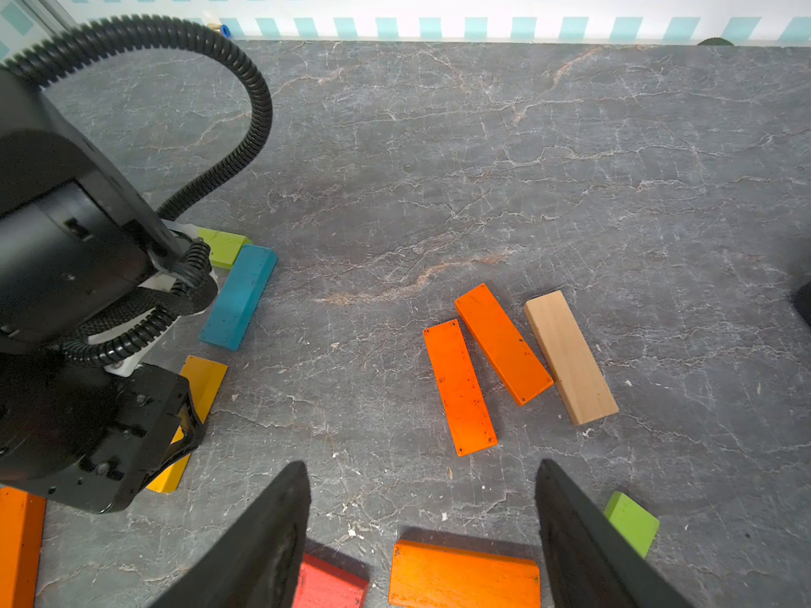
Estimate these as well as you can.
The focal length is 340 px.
I need to know whether the orange building block at (469, 421) is less than 10 centimetres from the hand's fingertips.
Options: Yes | No
No
I need to know whether the green block at (631, 520) is less than 7.7 centimetres from the hand's fingertips.
Options: No | Yes
No
